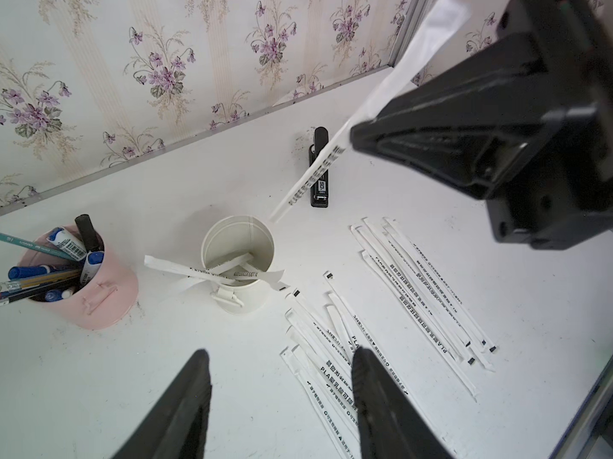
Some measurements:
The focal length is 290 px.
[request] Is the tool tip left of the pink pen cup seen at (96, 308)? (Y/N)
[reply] N
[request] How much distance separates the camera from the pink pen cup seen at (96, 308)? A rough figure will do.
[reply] 0.35m
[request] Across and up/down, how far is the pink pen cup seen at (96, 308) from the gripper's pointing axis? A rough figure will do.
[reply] left 0.23m, then down 0.18m
